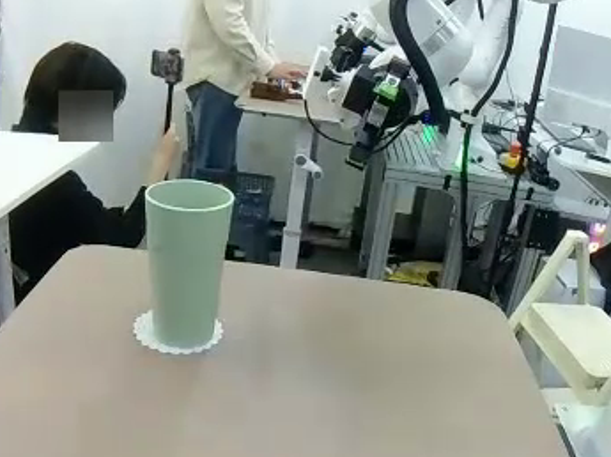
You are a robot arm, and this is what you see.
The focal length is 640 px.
What depth does the camera see pixel (29,365) at (millimeters)? Reply in plain English.

Pixel (29,365) appears at a camera distance of 579 mm.

What depth does the camera see pixel (365,39) at (millimeters)? Reply in plain English.

Pixel (365,39) appears at a camera distance of 2109 mm.

What depth does the camera see pixel (463,376) at (millimeters)? Reply in plain English.

Pixel (463,376) appears at a camera distance of 663 mm.

What depth does the camera see pixel (273,372) at (millimeters)? Reply in plain English.

Pixel (273,372) appears at a camera distance of 629 mm.

